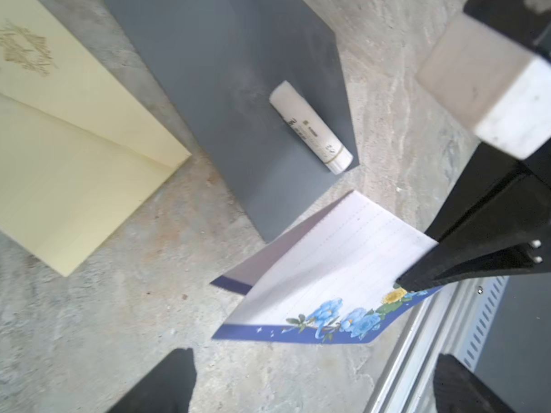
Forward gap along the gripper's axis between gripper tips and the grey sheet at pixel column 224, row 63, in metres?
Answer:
0.217 metres.
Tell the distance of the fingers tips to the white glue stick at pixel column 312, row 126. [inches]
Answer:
8.4 inches.
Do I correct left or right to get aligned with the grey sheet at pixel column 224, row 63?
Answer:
Left.
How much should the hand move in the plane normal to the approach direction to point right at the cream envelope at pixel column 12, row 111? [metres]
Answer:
Left: 0.184 metres, then up: 0.044 metres.
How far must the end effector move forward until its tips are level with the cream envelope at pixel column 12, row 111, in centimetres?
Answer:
12.9 centimetres.
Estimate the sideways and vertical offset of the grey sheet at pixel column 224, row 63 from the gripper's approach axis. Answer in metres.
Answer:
Left: 0.074 metres, then up: 0.061 metres.
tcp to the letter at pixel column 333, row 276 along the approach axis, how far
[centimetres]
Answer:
4.4 centimetres.
